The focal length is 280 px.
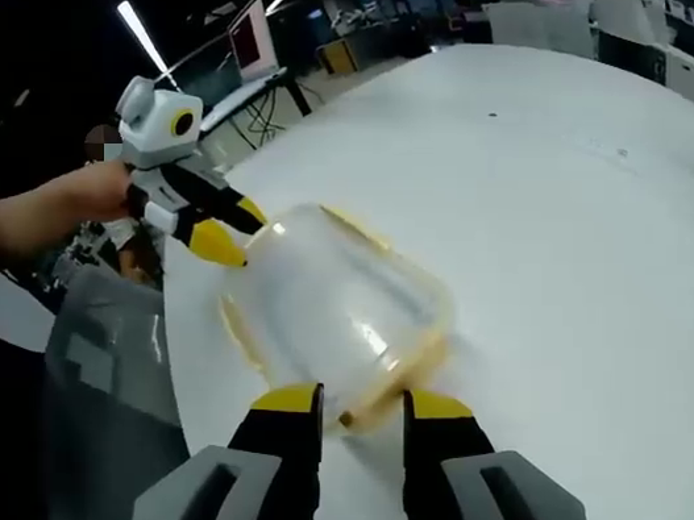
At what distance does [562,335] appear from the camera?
5.82 inches

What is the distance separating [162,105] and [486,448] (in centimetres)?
29.1

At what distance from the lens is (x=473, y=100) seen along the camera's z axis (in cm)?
40.3

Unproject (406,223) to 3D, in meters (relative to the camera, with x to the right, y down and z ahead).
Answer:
(0.060, -0.038, 0.278)

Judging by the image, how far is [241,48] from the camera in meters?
0.66

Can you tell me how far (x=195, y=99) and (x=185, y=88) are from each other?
6136mm

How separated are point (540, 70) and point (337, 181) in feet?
1.89

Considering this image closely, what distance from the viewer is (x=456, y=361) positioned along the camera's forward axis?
175 millimetres

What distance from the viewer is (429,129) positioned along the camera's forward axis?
15.14 inches

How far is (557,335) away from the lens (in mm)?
150

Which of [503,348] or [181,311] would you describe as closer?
[503,348]

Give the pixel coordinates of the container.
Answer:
[337,308]

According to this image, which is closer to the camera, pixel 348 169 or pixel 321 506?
pixel 321 506

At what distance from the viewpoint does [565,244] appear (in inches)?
7.31

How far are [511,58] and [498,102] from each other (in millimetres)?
374

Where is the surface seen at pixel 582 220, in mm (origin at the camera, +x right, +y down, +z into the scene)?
(217, -39, 189)

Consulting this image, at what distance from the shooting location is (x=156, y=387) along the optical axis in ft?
0.99

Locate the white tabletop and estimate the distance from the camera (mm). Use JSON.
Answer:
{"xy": [582, 211], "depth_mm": 194}

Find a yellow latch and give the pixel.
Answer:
(379, 394)

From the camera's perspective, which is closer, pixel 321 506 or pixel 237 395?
pixel 321 506
